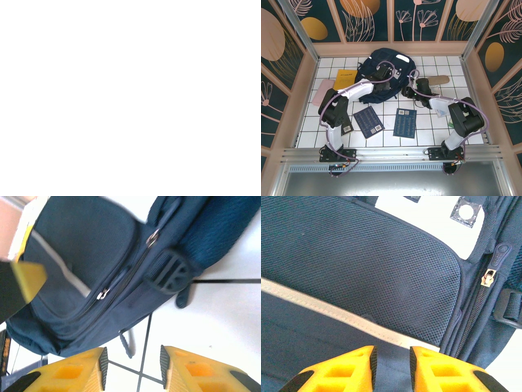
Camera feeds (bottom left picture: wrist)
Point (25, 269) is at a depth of 12.9 cm.
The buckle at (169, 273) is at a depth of 12.8 cm.
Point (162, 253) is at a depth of 13.5 cm.
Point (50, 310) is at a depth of 21.9 cm.
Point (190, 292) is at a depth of 15.5 cm.
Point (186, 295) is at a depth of 15.4 cm.
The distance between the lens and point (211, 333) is 13.6 cm.
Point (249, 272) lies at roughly 13.1 cm from the camera.
